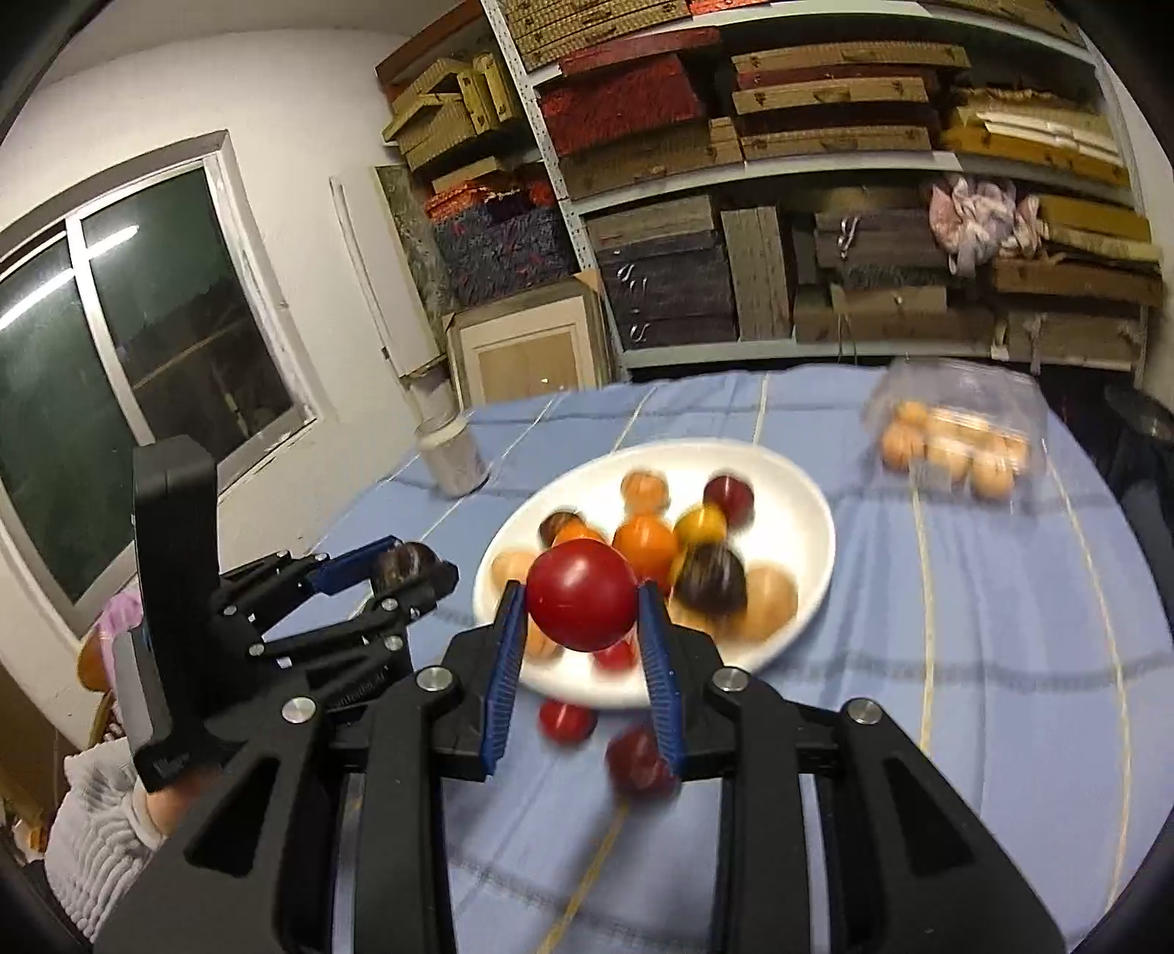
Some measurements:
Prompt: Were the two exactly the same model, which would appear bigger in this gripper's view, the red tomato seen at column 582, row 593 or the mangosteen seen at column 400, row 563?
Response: the red tomato

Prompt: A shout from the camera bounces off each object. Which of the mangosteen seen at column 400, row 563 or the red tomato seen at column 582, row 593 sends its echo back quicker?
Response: the red tomato

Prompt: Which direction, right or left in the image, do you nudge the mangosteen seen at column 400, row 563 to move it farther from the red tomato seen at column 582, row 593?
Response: left

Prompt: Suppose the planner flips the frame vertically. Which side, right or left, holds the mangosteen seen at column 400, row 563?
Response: left

